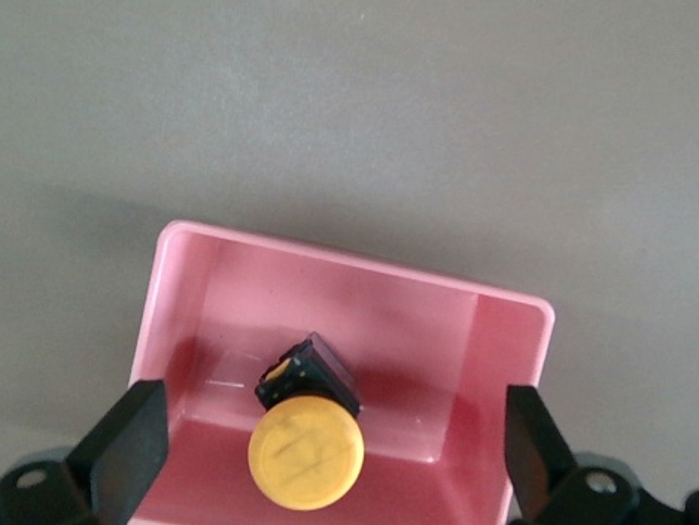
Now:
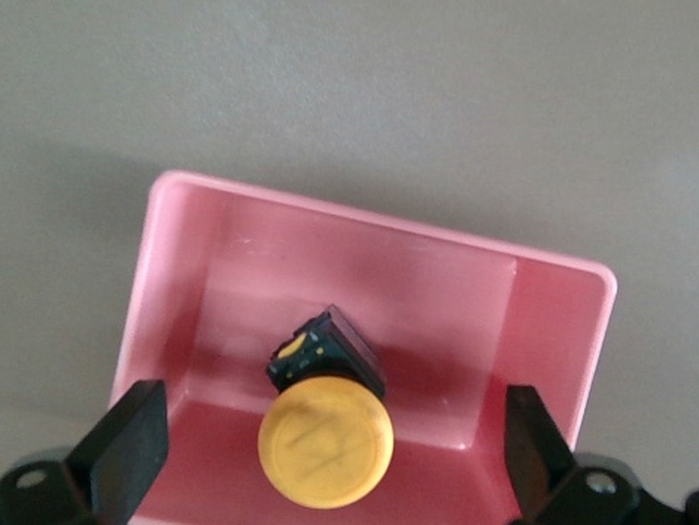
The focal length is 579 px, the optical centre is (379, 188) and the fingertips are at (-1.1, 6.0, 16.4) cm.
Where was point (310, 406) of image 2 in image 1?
[293, 421]
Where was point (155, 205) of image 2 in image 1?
[162, 249]
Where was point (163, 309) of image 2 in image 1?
[166, 338]
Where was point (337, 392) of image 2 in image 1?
[316, 409]
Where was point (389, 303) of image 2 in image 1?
[365, 331]
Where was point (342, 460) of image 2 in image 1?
[319, 467]
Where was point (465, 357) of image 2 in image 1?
[433, 379]
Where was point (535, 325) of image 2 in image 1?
[492, 351]
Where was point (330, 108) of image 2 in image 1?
[312, 158]
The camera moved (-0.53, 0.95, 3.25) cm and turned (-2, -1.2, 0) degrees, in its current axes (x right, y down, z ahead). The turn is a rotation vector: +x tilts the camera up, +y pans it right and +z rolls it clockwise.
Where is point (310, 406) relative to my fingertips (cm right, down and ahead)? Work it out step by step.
Same point in image 1: (293, 421)
Lens distortion: small
Corrected for the turn = (293, 421) rotated by (2, 1.2, 0) degrees = (306, 397)
Disparity in y = 397 − 406 = -9 px, too small to triangulate
Depth by eye ≈ 16.5 cm
Right of the camera = (x − centre x) × depth / focal length = (310 − 379) × 16.5 / 579 = -2.0 cm
Down from the camera = (y − centre y) × depth / focal length = (406 − 188) × 16.5 / 579 = 6.2 cm
Offset = (right, down, depth) − fingertips = (-2.0, 6.2, 16.5) − (-1.1, 6.0, 16.4) = (-0.9, 0.2, 0.1) cm
Between the fingers? yes
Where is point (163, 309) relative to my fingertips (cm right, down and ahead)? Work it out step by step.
Same point in image 1: (166, 338)
Lens distortion: small
Corrected for the turn = (166, 338) rotated by (2, 1.2, 0) degrees = (181, 316)
Disparity in x = 181 − 163 = 18 px
Pixels from centre = 181 − 379 = -198 px
Depth = (focal length × move right − pixels from centre × move ahead) / disparity = (579 × (-0.53) − (-198) × 3.25) / 18 = (-306.87 − (-643.5)) / 18 = 336.63 / 18 = 18.7 cm
Right of the camera = (x − centre x) × depth / focal length = (163 − 379) × 18.7 / 579 = -7.0 cm
Down from the camera = (y − centre y) × depth / focal length = (309 − 188) × 18.7 / 579 = 3.9 cm
Offset = (right, down, depth) − fingertips = (-7.0, 3.9, 18.7) − (-1.1, 6.0, 16.4) = (-5.9, -2.1, 2.3) cm
Between the fingers? no
